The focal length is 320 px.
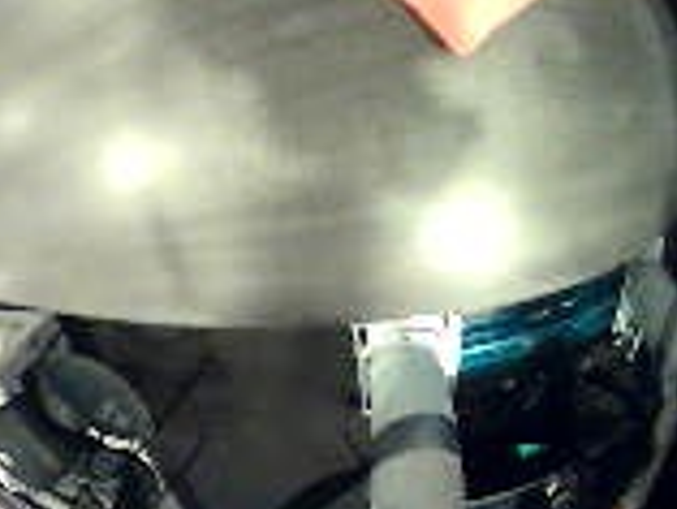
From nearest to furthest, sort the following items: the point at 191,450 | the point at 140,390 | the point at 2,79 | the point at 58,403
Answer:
the point at 2,79 < the point at 58,403 < the point at 140,390 < the point at 191,450

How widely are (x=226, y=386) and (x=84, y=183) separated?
5.014ft

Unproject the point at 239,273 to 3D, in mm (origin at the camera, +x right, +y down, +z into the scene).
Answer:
(-88, 19, 295)

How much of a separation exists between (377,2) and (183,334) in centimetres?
149.2

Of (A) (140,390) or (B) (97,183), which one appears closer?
(B) (97,183)

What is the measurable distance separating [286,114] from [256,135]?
28mm

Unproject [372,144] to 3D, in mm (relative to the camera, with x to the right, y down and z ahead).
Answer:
(29, -78, 250)

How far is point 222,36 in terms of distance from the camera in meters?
0.201

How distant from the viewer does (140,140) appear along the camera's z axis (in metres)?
0.228

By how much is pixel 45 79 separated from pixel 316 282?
324 millimetres

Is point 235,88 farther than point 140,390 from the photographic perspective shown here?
No

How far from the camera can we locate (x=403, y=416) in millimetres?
341

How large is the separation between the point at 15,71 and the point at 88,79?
0.334 feet

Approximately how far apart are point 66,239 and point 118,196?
10.1 cm

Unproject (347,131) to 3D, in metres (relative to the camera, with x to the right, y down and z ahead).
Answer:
(0.011, -0.088, 0.245)

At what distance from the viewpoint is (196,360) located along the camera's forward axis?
1.459m

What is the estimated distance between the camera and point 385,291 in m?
0.309

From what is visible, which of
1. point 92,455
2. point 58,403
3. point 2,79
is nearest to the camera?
point 2,79

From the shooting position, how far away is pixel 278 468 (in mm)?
1907

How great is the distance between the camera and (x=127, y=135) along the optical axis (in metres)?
0.224

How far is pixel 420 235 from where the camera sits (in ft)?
0.940

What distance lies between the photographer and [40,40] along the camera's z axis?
167mm

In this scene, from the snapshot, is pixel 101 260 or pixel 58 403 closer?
pixel 101 260
